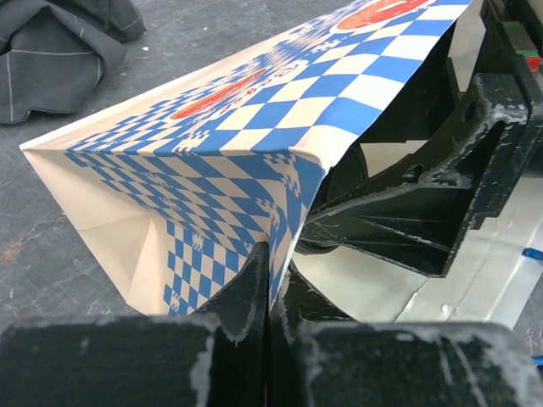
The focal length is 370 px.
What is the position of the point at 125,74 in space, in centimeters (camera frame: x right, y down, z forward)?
(-17.4, -15.5, 43.9)

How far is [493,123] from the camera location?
0.363ft

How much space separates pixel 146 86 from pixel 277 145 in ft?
1.298

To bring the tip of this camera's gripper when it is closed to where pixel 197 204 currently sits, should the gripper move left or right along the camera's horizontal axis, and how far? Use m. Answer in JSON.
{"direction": "left", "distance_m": 0.031}

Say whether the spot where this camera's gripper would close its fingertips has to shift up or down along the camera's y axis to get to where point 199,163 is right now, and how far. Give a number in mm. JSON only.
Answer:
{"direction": "up", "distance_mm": 33}

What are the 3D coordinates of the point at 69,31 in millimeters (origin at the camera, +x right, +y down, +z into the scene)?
(-200, -170, 362)

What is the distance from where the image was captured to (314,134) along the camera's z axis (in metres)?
0.091

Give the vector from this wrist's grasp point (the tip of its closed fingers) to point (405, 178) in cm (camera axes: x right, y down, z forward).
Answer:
(5.6, -2.9, 0.1)

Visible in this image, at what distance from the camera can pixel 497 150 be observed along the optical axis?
11.9cm

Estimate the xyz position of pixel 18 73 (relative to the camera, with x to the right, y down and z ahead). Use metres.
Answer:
(-0.244, -0.126, 0.353)

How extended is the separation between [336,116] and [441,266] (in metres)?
0.118

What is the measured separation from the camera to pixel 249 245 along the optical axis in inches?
6.08

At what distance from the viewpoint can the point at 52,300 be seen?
0.988 feet

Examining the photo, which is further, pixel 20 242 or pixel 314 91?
pixel 20 242

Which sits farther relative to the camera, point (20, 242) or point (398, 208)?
point (20, 242)

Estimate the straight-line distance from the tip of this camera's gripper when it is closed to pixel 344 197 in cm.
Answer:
5.2

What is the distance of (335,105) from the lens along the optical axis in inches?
3.78

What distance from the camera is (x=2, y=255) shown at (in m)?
0.306

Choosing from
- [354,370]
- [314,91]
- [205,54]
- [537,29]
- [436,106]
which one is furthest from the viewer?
[205,54]

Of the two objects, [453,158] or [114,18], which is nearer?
[453,158]

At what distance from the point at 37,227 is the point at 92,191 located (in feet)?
0.507

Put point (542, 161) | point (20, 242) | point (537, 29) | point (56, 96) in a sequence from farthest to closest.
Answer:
1. point (56, 96)
2. point (20, 242)
3. point (542, 161)
4. point (537, 29)

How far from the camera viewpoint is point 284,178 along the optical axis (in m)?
0.102

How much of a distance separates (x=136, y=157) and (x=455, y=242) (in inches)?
5.52

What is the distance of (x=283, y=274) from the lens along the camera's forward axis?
3.98 inches

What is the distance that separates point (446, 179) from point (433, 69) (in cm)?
10.0
